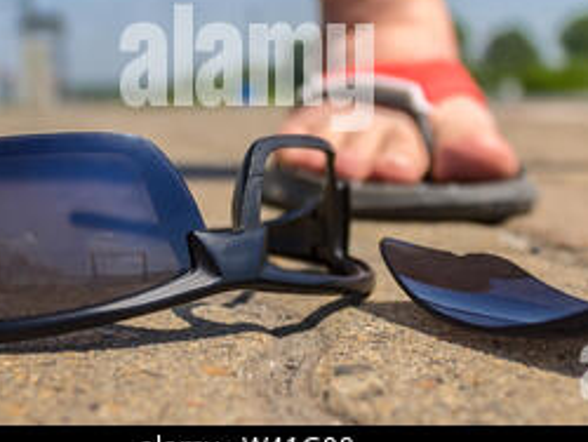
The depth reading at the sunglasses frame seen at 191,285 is twenty-seven centimetres.
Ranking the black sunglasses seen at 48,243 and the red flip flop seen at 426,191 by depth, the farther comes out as the red flip flop.
